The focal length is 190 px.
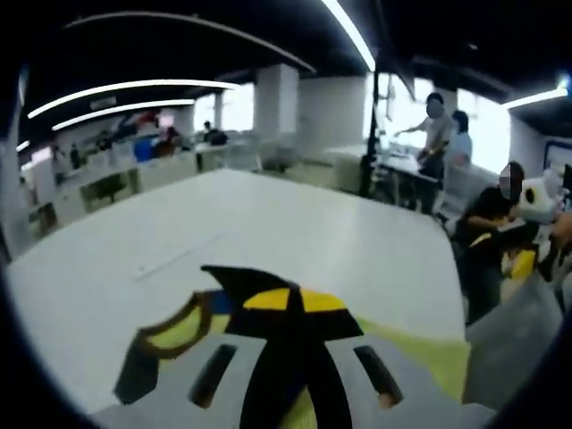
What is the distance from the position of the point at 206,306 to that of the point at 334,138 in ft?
16.44

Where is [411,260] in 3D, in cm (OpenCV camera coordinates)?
(26.9, 11.8, 36.3)

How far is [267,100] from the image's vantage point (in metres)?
3.87

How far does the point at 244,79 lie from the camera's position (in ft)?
15.23

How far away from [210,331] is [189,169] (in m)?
2.34

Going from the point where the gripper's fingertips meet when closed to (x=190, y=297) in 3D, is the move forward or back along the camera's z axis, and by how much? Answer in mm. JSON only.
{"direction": "forward", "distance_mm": 121}

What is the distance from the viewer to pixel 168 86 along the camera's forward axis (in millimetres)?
3962

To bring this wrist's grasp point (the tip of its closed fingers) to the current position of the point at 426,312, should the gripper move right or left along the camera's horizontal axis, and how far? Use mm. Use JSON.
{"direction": "right", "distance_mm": 230}

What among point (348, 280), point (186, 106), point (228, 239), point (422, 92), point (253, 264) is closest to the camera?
point (348, 280)

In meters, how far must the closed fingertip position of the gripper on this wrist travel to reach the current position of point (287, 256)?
0.26

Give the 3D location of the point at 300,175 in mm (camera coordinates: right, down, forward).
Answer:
(141, -675, 3818)

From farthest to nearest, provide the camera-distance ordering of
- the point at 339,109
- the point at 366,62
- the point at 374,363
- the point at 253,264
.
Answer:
the point at 339,109
the point at 366,62
the point at 253,264
the point at 374,363

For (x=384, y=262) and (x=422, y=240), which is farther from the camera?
(x=422, y=240)

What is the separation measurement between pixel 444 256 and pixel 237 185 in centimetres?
80.7

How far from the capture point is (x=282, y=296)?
0.10 meters

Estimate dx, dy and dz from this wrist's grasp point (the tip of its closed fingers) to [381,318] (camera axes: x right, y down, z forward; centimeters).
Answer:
(13.8, 12.0, 11.3)

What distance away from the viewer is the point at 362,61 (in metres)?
3.16

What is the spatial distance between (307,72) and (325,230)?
5.23 m

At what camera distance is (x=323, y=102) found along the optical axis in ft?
14.64

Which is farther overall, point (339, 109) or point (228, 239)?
point (339, 109)

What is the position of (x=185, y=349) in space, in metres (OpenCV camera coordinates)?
(-0.141, 0.183, 0.165)

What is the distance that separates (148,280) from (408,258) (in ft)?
1.82

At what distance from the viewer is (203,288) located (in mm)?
283

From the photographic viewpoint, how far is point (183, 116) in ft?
18.59

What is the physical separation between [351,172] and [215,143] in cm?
206.2

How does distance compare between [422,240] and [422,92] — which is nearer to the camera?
[422,240]

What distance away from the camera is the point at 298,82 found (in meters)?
4.53
